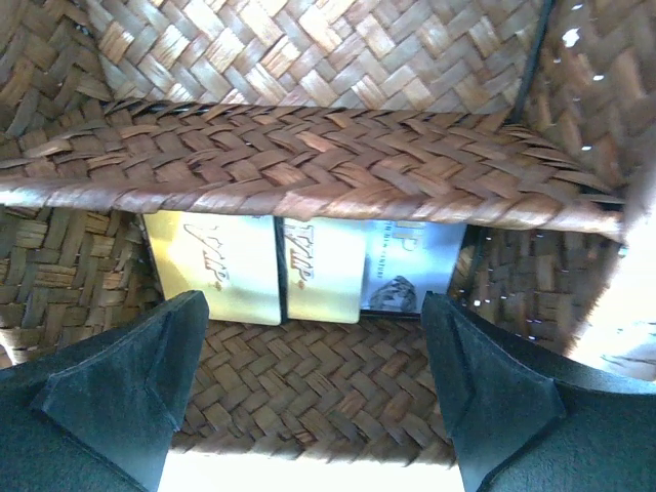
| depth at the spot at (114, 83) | 0.14 metres |
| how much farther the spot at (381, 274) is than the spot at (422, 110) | 0.04 metres |
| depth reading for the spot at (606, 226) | 0.09 metres |
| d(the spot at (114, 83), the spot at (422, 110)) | 0.11 metres |
